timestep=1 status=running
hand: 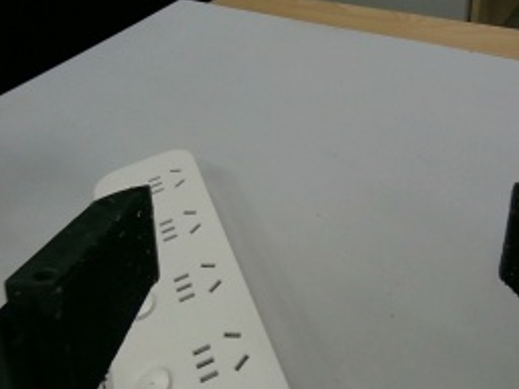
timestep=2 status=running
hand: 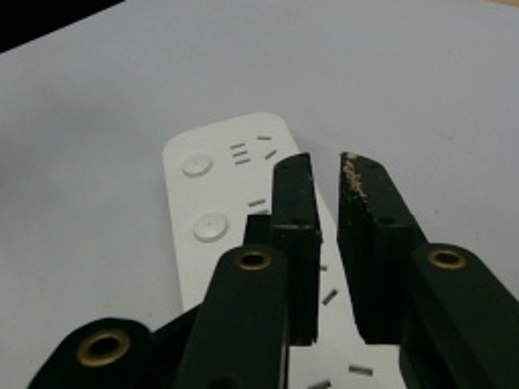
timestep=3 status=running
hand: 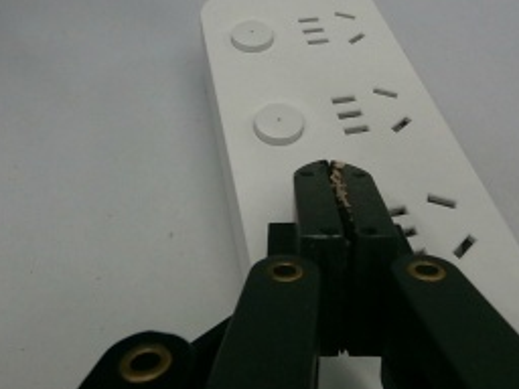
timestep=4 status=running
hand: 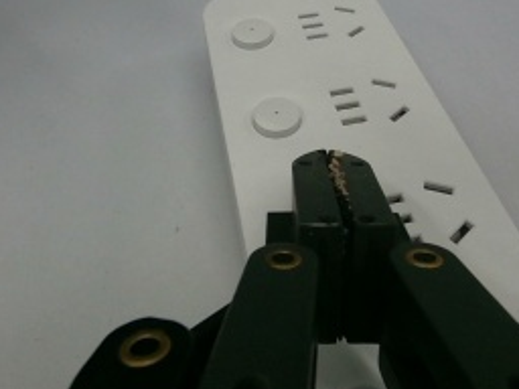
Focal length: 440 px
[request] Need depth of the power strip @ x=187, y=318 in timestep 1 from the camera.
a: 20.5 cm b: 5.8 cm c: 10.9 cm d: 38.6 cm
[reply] a
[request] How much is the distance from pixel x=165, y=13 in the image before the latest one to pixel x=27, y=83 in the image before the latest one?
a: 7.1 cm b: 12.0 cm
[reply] a
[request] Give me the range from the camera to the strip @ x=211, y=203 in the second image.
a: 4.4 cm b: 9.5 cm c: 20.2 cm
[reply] c
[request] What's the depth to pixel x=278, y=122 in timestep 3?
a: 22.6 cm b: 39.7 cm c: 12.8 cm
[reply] c
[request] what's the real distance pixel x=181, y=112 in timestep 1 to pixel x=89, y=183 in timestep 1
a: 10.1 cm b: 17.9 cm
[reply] a
